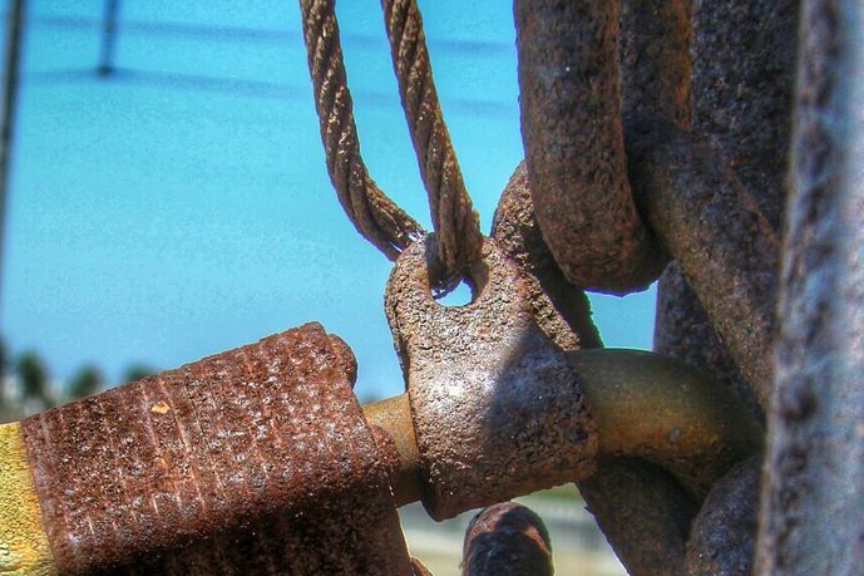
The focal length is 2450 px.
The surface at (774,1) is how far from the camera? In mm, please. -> 214
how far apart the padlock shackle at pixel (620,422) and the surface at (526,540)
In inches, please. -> 0.8
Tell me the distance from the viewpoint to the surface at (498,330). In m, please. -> 0.199
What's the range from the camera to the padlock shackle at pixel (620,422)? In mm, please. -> 195
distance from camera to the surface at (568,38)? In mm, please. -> 180
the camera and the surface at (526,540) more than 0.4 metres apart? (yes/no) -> No
